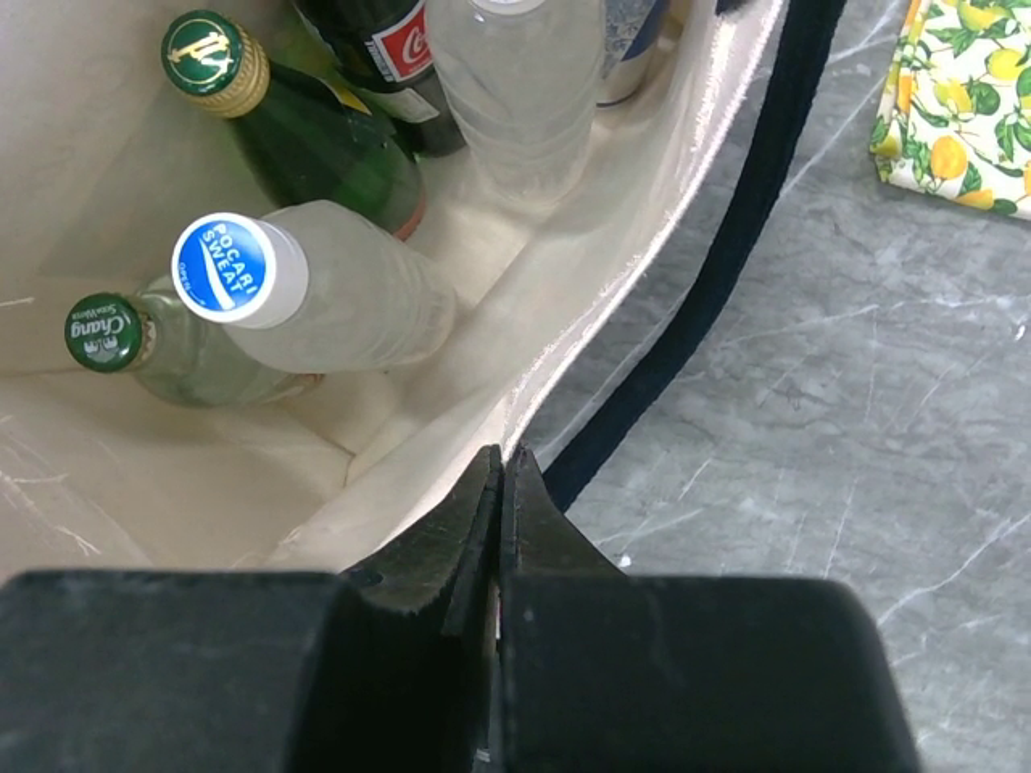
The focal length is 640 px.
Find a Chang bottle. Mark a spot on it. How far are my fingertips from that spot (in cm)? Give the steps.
Where the fingertips would meet: at (505, 460), depth ≈ 14.9 cm
Chang bottle: at (313, 140), depth ≈ 24.2 cm
Forward = object depth − fingertip depth = 24.2 − 14.9 = 9.3 cm
Right of the fingertips ≈ -7.7 cm
Down from the fingertips ≈ -11.1 cm
Total distance = √(forward² + right² + down²) = √(9.3² + (-7.7)² + (-11.1)²) = 16.4 cm
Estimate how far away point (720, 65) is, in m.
0.131
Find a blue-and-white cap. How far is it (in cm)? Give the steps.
Position in the image: (237, 266)
Edges: (227, 323), (253, 220)
Apparent span = √((253 − 227)² + (323 − 220)²) = 106 px
True span ≈ 2.8 cm
Distance from the camera = focal length × true span / apparent span = 640 × 2.8 / 106 = 16.9 cm
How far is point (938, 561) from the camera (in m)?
0.370
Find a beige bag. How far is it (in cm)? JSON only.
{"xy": [116, 479], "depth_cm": 22.0}
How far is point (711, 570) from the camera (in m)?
0.377
